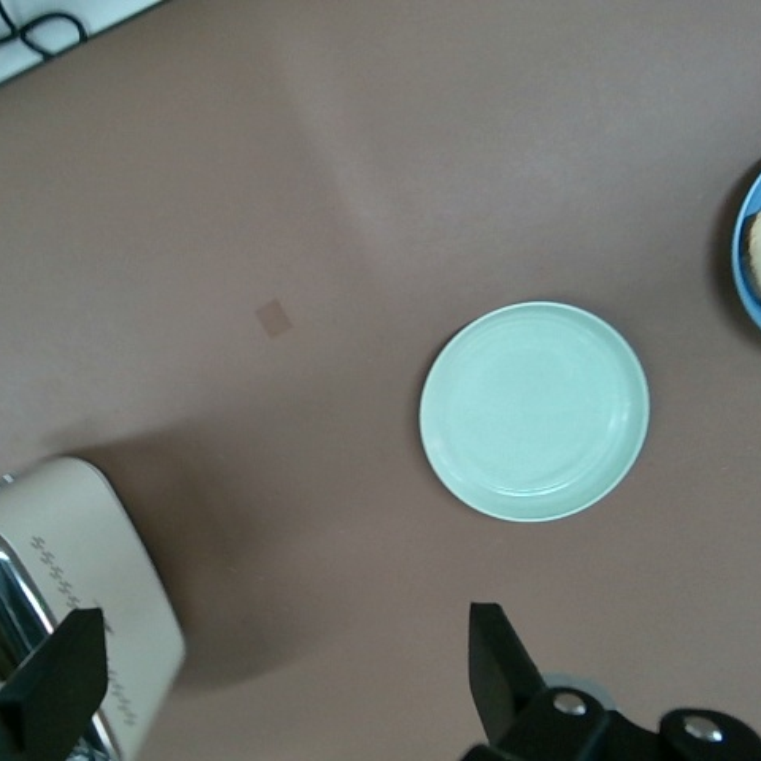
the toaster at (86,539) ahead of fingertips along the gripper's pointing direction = 33.9 centimetres
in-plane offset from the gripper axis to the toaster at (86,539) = 19.4 centimetres to the left, then 9.5 centimetres down
